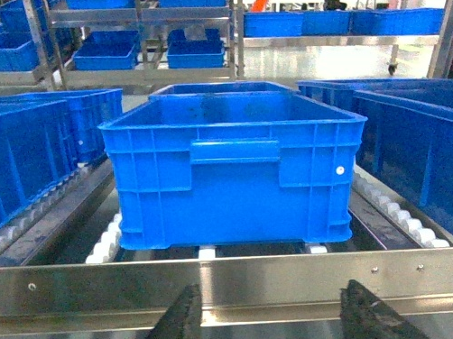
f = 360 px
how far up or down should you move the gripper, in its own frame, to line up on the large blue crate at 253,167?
down by 92 millimeters
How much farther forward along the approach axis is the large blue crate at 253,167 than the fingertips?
about 330 millimeters
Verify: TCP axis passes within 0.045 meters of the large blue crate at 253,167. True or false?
false
